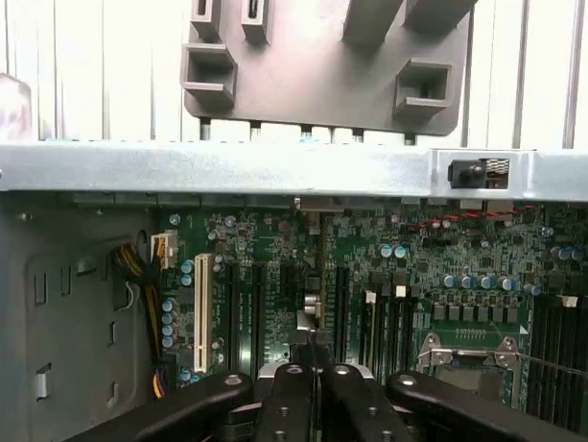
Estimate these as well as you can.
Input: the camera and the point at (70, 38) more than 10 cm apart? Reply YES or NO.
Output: YES
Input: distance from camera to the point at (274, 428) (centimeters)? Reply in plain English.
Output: From where the picture was taken, the point at (274, 428) is about 7.7 cm away.
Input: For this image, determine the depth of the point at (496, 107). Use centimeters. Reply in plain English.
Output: Relative to the camera, the point at (496, 107) sits at a depth of 29.0 cm.
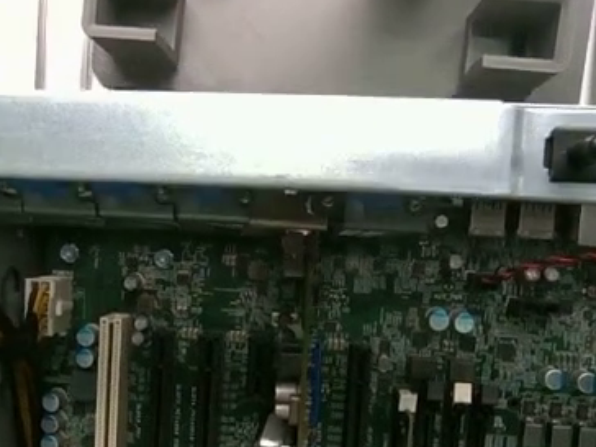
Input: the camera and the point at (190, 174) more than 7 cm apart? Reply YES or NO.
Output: YES
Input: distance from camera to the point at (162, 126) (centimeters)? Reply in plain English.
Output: From where the picture was taken, the point at (162, 126) is about 12.0 cm away.
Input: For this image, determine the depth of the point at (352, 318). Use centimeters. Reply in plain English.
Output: Relative to the camera, the point at (352, 318) sits at a depth of 26.8 cm.
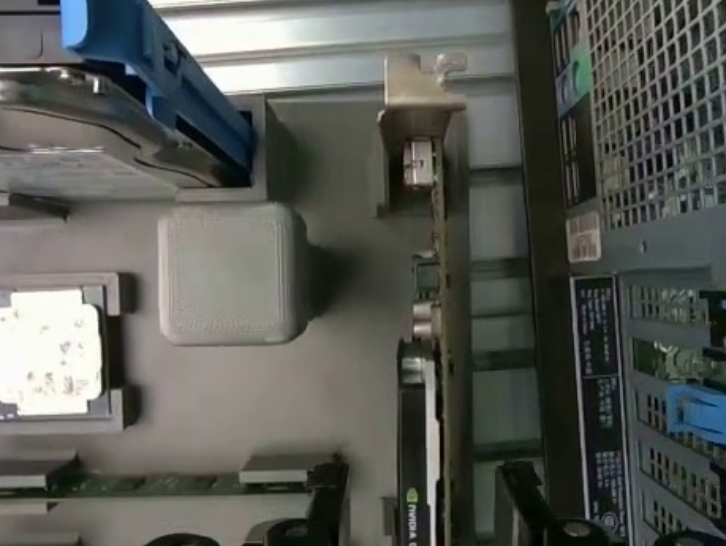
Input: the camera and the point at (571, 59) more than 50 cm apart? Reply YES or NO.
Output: NO
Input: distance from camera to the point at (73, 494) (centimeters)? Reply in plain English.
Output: From where the picture was taken, the point at (73, 494) is about 24.5 cm away.
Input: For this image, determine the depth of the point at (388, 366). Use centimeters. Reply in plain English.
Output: Relative to the camera, the point at (388, 366) sits at a depth of 26.6 cm.
